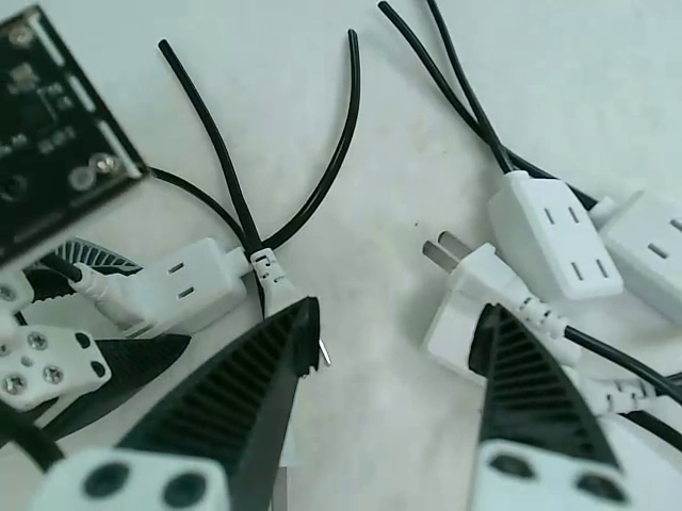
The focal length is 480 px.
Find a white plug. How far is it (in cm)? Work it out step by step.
Pixel: (546, 233)
Endpoints: (511, 173), (580, 299)
Apparent size = √((580 - 511)² + (299 - 173)²) = 144 px
Actual size ≈ 5.3 cm
Depth = focal length × actual size / apparent size = 480 × 5.3 / 144 = 17.7 cm
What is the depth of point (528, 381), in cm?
9.9
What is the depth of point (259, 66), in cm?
23.0
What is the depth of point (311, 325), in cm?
12.9
